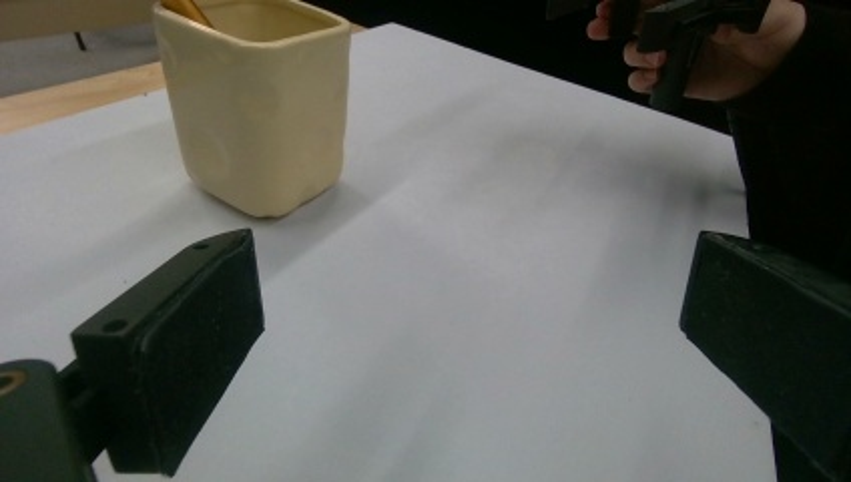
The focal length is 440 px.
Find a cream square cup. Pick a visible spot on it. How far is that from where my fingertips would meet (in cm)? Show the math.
Where the fingertips would meet: at (464, 248), depth ≈ 11.2 cm
Cream square cup: at (255, 69), depth ≈ 21.0 cm
Ahead = object depth - fingertip depth = 21.0 - 11.2 = 9.8 cm
Right of the fingertips ≈ -9.2 cm
Down from the fingertips ≈ -8.5 cm
Total distance = √(ahead² + right² + down²) = √(9.8² + (-9.2)² + (-8.5)²) = 15.9 cm
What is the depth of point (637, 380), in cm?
23.2
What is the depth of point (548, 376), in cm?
22.5
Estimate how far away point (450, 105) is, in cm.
45.6
